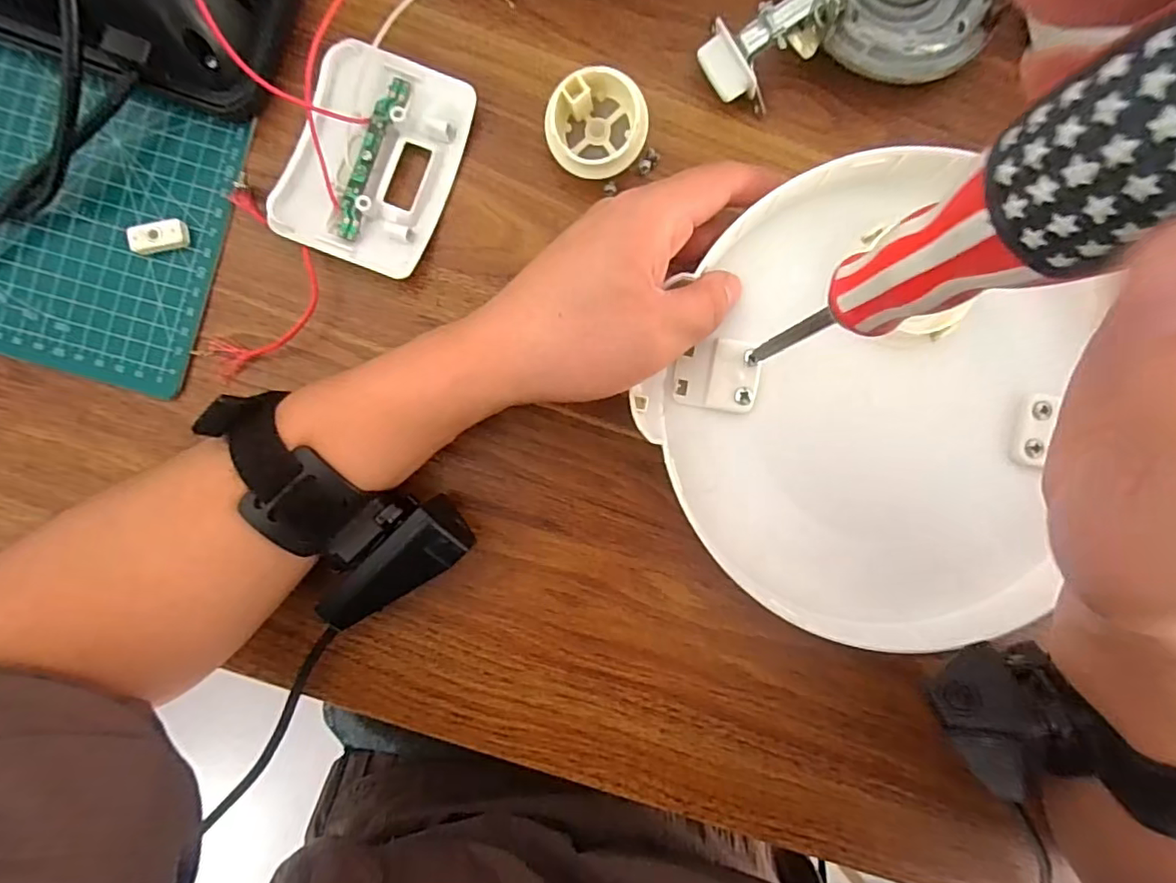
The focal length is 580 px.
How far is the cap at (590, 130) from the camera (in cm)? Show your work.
Edge pixels: (596, 66), (596, 180)
Physical span ≈ 5.5 cm
Apparent span = 180 - 66 = 114 px
Distance from the camera = focal length × physical span / apparent span = 580 × 5.5 / 114 = 28.0 cm
